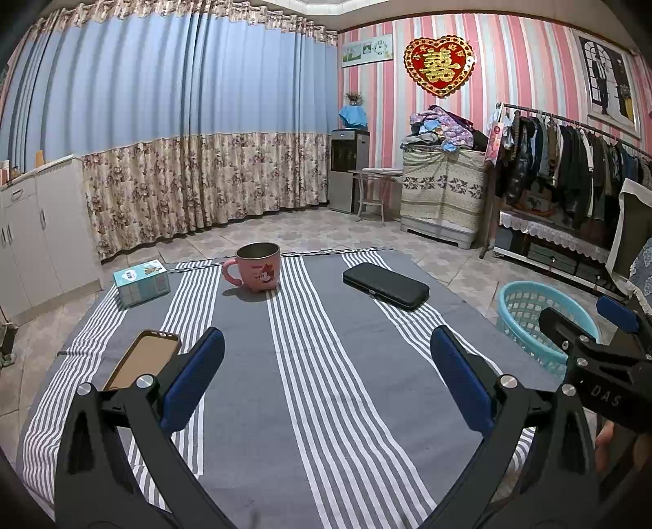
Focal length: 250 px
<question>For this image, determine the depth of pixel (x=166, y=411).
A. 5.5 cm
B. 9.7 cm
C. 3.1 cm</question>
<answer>A</answer>
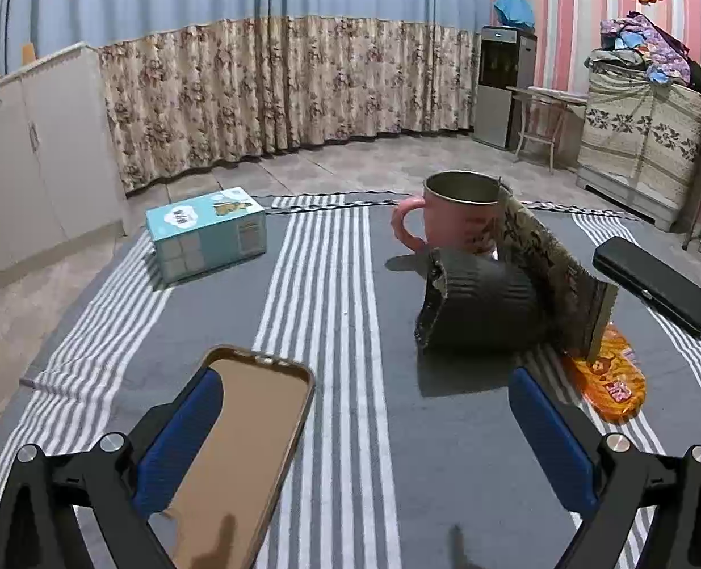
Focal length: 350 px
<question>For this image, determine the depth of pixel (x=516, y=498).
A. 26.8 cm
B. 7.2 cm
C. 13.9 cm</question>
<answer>C</answer>
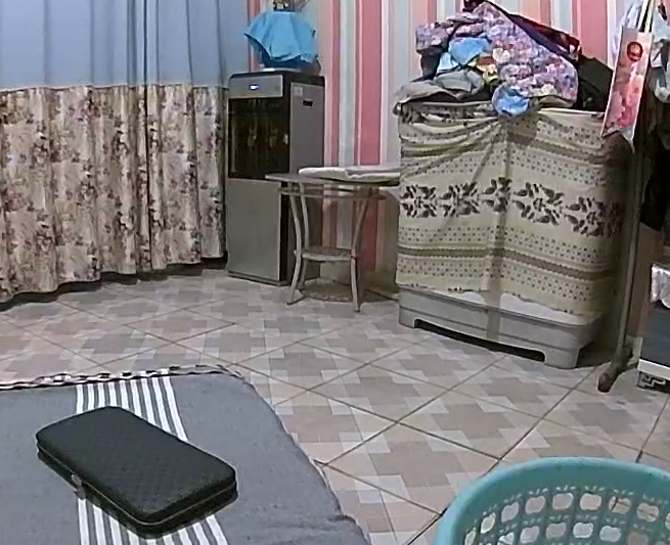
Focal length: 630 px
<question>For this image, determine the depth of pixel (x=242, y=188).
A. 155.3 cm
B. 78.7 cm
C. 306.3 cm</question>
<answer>C</answer>
